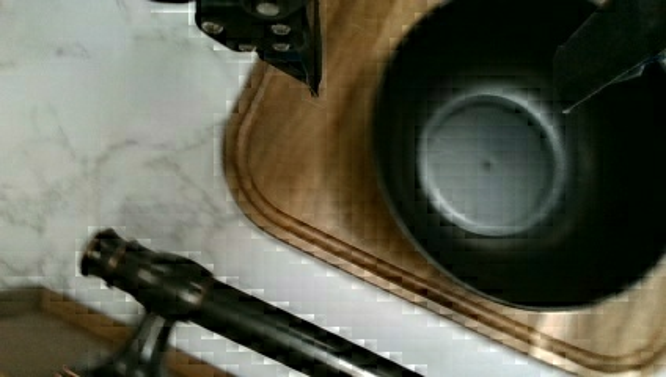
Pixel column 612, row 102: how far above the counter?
Approx. 4.8 cm
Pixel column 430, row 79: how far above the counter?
Approx. 3.3 cm
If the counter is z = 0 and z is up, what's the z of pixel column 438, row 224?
Approx. 2.4 cm
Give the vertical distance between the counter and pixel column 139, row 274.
Approx. 8.6 cm
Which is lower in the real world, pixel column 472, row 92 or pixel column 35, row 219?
Pixel column 35, row 219
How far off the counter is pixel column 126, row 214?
Approx. 0.0 cm
